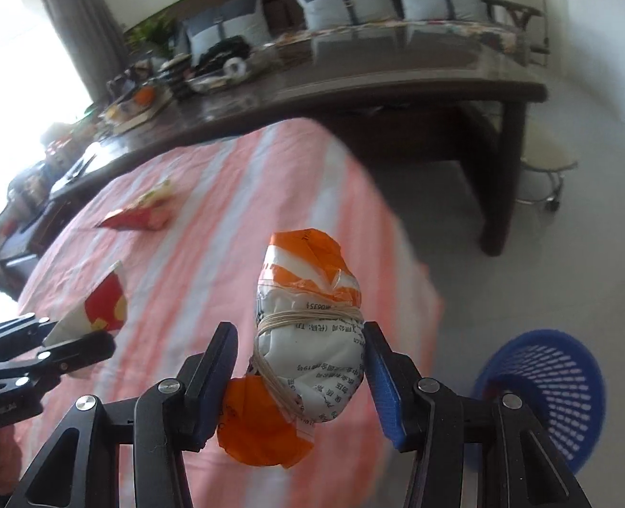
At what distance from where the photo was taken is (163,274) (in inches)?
11.51

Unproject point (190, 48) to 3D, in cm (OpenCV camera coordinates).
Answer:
(-82.0, -142.6, 153.9)

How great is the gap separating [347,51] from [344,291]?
753 mm

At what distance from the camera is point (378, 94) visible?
42.7cm

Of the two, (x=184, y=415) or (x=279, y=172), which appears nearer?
(x=184, y=415)

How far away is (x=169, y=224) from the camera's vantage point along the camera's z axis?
350mm

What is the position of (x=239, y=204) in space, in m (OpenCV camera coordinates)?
(-0.086, -0.058, 0.335)

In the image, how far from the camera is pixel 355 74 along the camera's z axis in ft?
1.587

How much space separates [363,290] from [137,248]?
0.295 meters

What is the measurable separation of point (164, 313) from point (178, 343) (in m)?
0.043

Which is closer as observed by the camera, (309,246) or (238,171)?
(309,246)

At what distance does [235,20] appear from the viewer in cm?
135.7

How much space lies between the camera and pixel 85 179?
59.0 cm

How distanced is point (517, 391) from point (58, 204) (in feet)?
4.872

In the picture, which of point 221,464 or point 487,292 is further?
point 487,292

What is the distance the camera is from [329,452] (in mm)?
148

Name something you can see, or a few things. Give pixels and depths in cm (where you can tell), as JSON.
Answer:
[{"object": "orange-and-white wrapped packet", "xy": [309, 320], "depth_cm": 10.4}, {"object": "cup", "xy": [98, 311], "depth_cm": 14.3}, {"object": "stool", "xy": [542, 167], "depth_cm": 58.5}, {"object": "blue slotted basket", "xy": [551, 382]}]

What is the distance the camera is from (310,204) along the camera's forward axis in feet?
0.965
